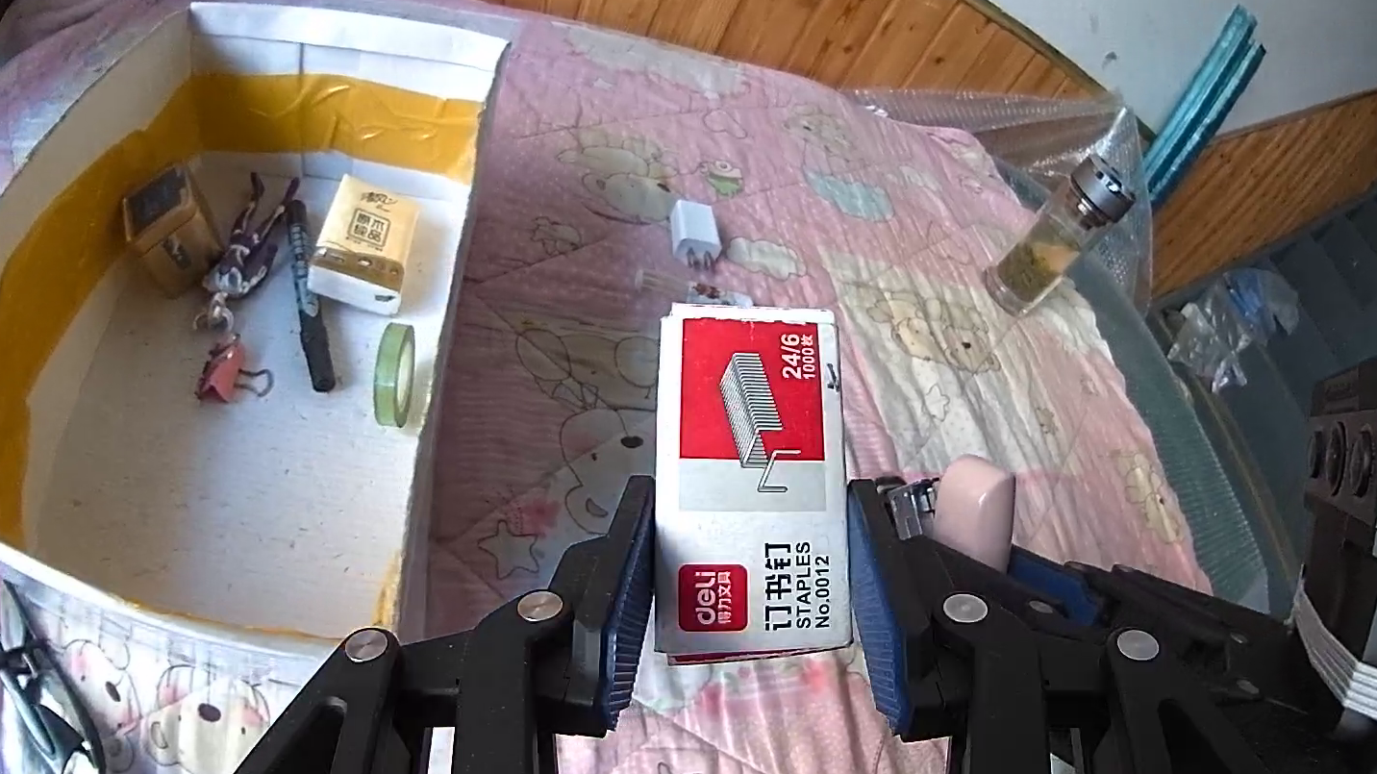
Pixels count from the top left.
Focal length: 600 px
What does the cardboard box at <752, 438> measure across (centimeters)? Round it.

4 centimeters, roughly.

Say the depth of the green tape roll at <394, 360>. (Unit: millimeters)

I'd say 222 millimeters.

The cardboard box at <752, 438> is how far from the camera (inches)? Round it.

Depth: 5 inches.

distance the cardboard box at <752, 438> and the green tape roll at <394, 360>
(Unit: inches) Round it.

About 7 inches.

